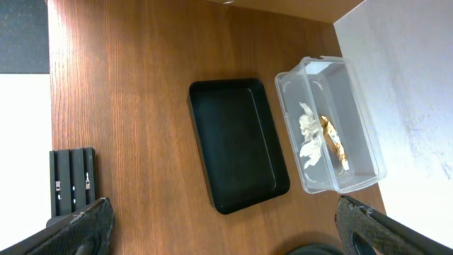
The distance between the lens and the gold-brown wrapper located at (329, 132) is 603 mm.
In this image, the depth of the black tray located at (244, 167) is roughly 510 mm.
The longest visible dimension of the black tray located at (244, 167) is 282 mm.
